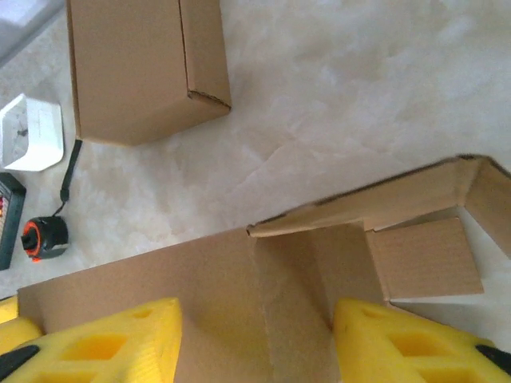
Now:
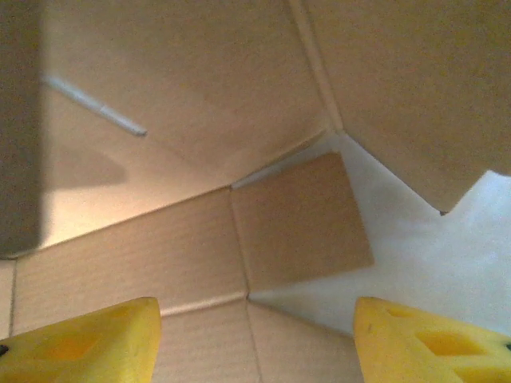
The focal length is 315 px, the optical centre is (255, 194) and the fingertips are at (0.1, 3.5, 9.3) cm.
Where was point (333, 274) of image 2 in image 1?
[453, 295]
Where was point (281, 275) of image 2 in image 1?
[415, 291]
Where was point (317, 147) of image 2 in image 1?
[444, 212]
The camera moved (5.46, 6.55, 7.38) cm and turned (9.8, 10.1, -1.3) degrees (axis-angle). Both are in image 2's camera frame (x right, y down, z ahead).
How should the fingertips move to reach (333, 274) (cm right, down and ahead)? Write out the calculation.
In image 1: (453, 295)
Lens distortion: small
With the camera's turn undone = (453, 295) rotated by (-9.8, -10.1, 1.3) degrees = (390, 350)
Parallax in y = 350 − 274 = 76 px
Pixels from centre = 350 − 194 = 156 px
Depth = (focal length × move down − pixels from centre × move ahead) / parallax = (315 × 6.55 − 156 × 7.38) / 76 = (2063.25 − 1151.28) / 76 = 911.97 / 76 = 12.0 cm
Right of the camera = (x − centre x) × depth / focal length = (333 − 255) × 12.0 / 315 = 3.0 cm
Down from the camera = (y − centre y) × depth / focal length = (274 − 194) × 12.0 / 315 = 3.0 cm
From the fingertips = (right, down, depth) − fingertips = (3.0, 3.0, 12.0) − (0.1, 3.5, 9.3) = (2.9, -0.5, 2.7) cm
Between the fingers? no
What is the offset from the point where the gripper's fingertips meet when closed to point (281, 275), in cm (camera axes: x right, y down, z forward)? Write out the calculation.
In image 1: (415, 291)
Lens distortion: small
With the camera's turn undone = (415, 291) rotated by (-9.8, -10.1, 1.3) degrees = (356, 348)
Parallax in x = 356 − 281 = 75 px
Pixels from centre = 356 − 255 = 101 px
Depth = (focal length × move right − pixels from centre × move ahead) / parallax = (315 × 5.46 − 101 × 7.38) / 75 = (1719.9 − 745.38) / 75 = 974.52 / 75 = 13.0 cm
Right of the camera = (x − centre x) × depth / focal length = (281 − 255) × 13.0 / 315 = 1.1 cm
Down from the camera = (y − centre y) × depth / focal length = (275 − 194) × 13.0 / 315 = 3.3 cm
From the fingertips = (right, down, depth) − fingertips = (1.1, 3.3, 13.0) − (0.1, 3.5, 9.3) = (1.0, -0.2, 3.7) cm
Between the fingers? no
